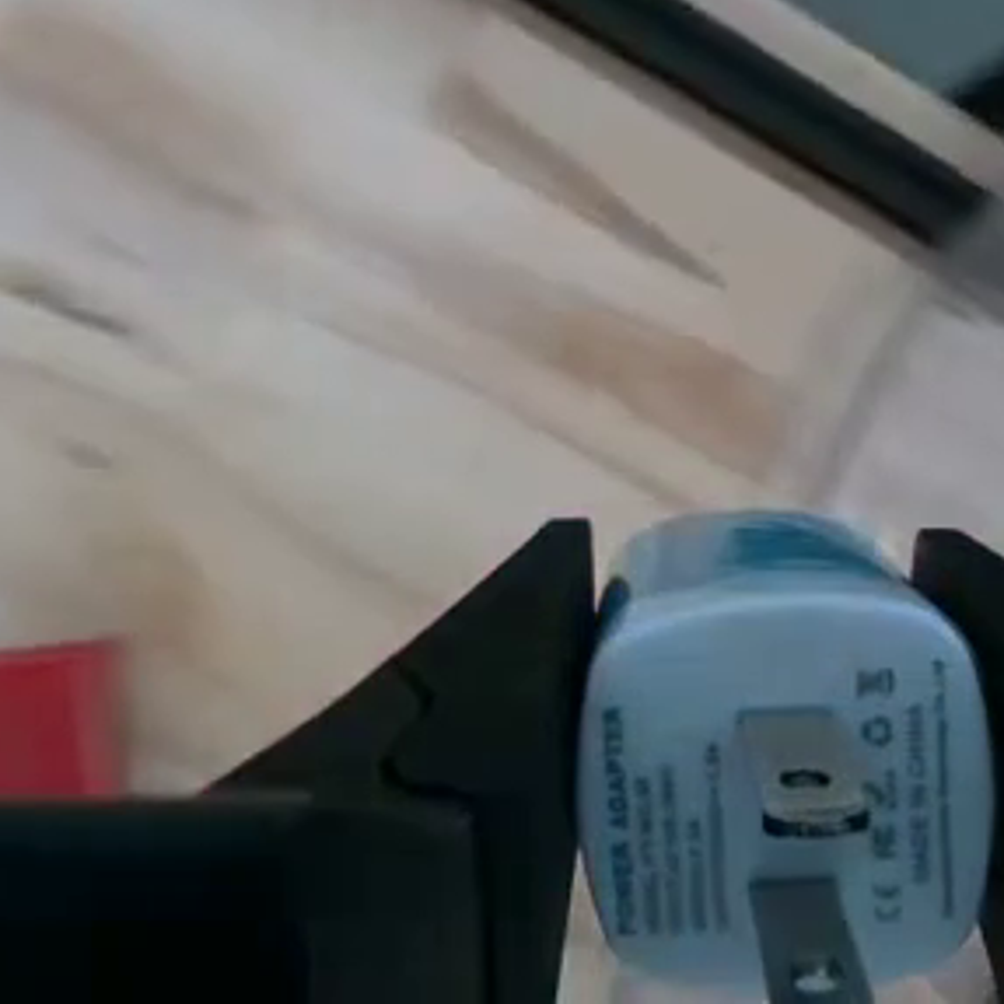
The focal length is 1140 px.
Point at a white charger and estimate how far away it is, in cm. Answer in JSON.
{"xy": [750, 760], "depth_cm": 7.7}
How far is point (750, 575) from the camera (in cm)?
8.2
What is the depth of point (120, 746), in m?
0.31
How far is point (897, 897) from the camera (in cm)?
7.9
